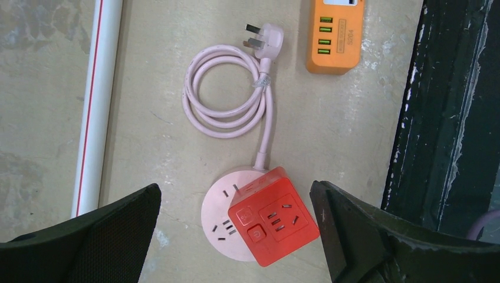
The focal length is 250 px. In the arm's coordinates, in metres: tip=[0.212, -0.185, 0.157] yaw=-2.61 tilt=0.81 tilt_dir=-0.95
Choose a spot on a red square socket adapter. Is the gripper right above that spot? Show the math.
Red square socket adapter: pixel (269, 215)
Going straight down, the gripper lands at: (256, 161)
Error right in the image ≈ 0.016 m
Error up in the image ≈ -0.037 m
Image right, in the arm's axes = (cos(yaw), sin(yaw)) = (cos(-2.61), sin(-2.61)) = (-0.862, -0.507)
Image up, in the arm's axes = (-sin(yaw), cos(yaw)) = (0.507, -0.862)
Move = error right · image right + error up · image up = 0.016 · (-0.862, -0.507) + (-0.037) · (0.507, -0.862) = (-0.033, 0.024) m
New position = tip + move = (0.212, -0.185) + (-0.033, 0.024) = (0.179, -0.161) m
Length of the move = √((-0.033)² + 0.024²) = 0.041 m
Lined up (within 0.02 m)? 0.041 ≥ 0.02, so no
